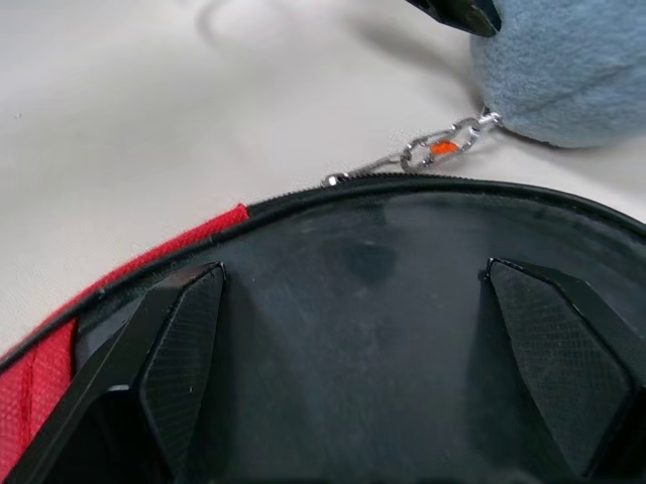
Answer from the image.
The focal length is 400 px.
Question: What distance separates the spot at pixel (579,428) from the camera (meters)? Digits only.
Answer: 0.067

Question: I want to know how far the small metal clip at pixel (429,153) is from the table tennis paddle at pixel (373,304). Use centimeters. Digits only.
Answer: 6.3

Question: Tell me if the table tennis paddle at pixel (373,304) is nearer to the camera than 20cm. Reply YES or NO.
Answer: YES

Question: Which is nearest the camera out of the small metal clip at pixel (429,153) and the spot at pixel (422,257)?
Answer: spot at pixel (422,257)

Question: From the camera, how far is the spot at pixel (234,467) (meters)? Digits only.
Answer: 0.080

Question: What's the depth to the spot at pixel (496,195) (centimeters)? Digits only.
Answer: 11.8

